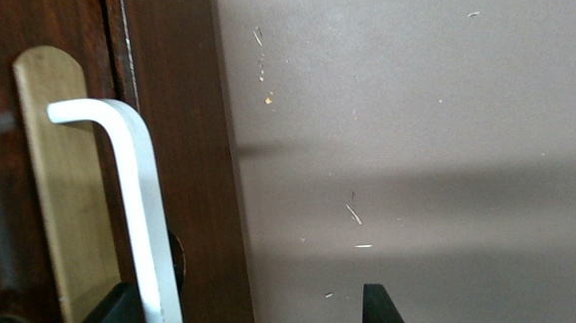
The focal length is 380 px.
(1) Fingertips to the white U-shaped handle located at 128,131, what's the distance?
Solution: 0.086 metres away.
